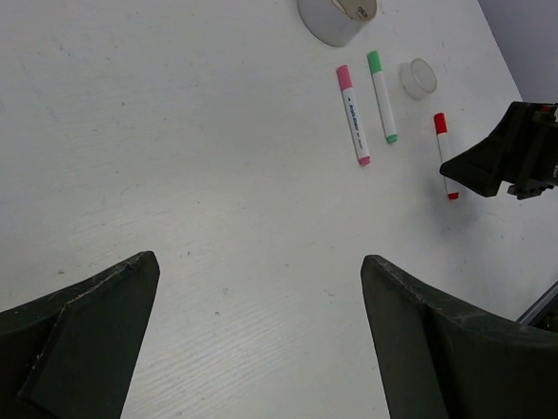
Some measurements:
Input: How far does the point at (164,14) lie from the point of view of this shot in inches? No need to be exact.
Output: 14
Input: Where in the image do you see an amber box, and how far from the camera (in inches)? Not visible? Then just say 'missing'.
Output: missing
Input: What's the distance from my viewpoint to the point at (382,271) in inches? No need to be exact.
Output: 5
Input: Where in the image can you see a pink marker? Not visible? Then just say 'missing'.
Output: (352,116)
